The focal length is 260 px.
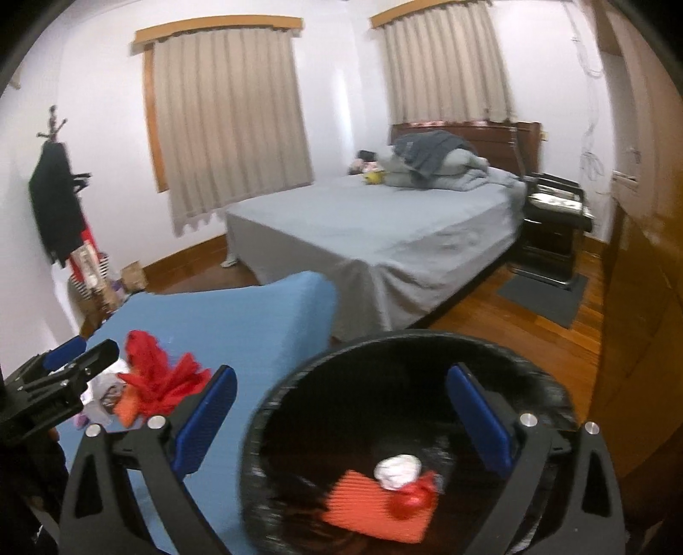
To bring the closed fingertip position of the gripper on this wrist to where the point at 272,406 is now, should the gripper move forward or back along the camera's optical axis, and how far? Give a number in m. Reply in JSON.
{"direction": "forward", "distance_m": 0.133}

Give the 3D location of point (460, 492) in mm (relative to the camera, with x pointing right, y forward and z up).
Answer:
(159, 247, -271)

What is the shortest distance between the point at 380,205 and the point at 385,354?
106.6 centimetres

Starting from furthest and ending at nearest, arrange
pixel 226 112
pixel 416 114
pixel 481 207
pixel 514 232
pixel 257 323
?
pixel 416 114 → pixel 226 112 → pixel 514 232 → pixel 481 207 → pixel 257 323

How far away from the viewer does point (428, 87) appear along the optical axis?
2021mm

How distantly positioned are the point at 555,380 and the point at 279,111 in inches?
118.01

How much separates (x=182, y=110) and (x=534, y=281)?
3.126 meters

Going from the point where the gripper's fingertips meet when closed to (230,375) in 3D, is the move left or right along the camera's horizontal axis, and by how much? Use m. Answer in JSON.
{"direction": "left", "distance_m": 0.050}

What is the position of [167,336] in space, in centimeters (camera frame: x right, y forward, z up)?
(-34.7, 43.1, -9.1)

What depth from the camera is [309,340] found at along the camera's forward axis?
1.450 ft

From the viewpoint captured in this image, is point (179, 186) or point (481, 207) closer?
point (481, 207)

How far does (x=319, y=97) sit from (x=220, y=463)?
3.381 m

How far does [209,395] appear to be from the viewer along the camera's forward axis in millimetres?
84

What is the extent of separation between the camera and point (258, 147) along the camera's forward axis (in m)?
2.303

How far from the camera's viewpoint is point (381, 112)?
2695 millimetres

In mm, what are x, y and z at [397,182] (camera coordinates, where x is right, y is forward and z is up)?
(406, 1795, 797)

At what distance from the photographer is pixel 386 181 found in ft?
6.290

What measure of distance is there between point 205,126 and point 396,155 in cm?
179.1

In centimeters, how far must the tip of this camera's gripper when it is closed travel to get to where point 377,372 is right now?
22.6

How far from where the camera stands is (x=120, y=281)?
1.821 meters

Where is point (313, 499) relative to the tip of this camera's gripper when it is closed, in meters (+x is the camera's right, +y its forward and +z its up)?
(-0.034, 0.101, -0.204)

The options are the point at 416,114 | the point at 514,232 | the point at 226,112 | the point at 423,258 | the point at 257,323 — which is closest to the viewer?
the point at 257,323

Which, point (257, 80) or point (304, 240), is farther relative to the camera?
point (257, 80)

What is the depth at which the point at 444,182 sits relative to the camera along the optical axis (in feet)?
4.905

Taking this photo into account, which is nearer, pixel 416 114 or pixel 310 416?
pixel 310 416

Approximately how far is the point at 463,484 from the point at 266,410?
0.281 metres

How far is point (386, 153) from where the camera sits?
1.759 metres
